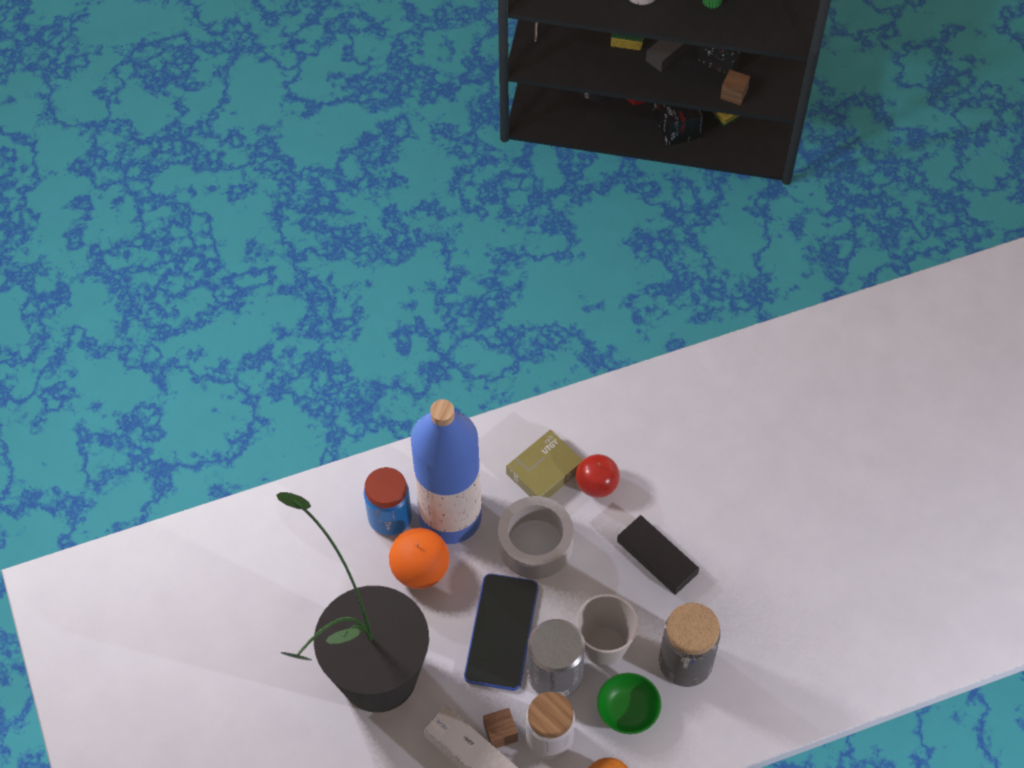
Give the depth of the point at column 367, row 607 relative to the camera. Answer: 2.35 m
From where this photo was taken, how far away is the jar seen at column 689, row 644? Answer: 2.33 m
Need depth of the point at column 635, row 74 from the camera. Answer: 3.59 m
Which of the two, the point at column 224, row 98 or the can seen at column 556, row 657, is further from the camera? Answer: the point at column 224, row 98
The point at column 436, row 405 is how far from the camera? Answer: 2.30 m
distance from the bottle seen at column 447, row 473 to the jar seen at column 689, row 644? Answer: 0.38 m
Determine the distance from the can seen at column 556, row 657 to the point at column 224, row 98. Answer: 1.88 m
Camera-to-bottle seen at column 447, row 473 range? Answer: 2.35 m
